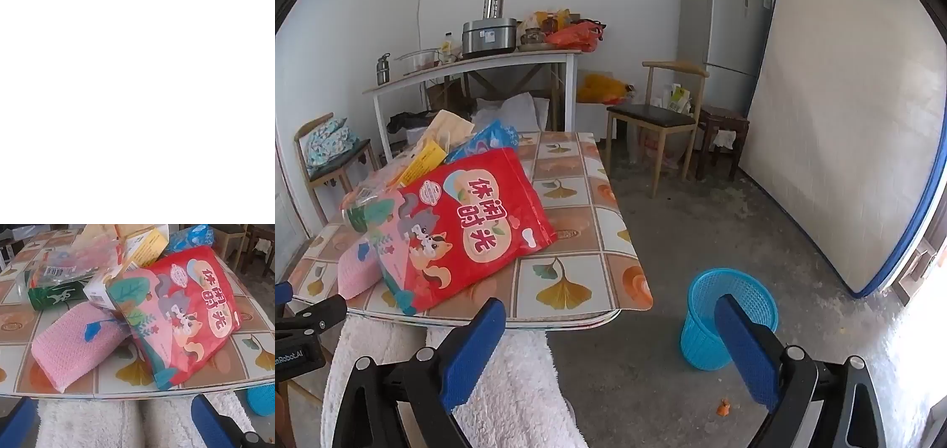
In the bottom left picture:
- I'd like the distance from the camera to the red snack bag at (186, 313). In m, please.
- ~0.226 m
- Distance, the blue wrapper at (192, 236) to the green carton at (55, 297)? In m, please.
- ~0.230 m
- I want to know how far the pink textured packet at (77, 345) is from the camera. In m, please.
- ~0.212 m
